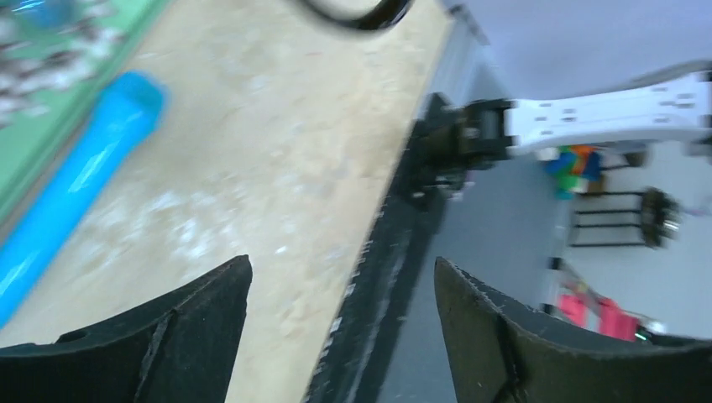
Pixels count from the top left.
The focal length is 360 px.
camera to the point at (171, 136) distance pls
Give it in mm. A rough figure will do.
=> 349 mm
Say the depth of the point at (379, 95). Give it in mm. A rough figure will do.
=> 530 mm
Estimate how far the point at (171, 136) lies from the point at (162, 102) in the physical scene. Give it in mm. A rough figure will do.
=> 43 mm
